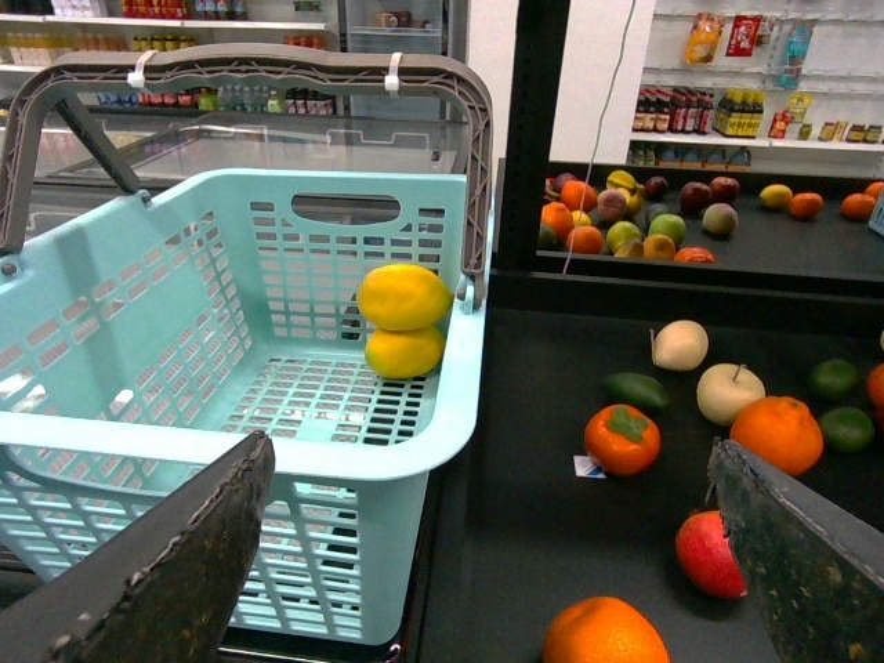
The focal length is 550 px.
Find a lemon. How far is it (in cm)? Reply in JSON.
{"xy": [401, 297], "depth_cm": 48.7}
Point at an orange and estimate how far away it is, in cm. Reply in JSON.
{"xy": [600, 629], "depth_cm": 42.9}
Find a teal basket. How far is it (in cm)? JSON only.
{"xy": [183, 321], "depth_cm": 46.6}
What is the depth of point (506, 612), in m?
0.51
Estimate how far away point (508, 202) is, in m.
0.94
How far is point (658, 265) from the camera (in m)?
1.06
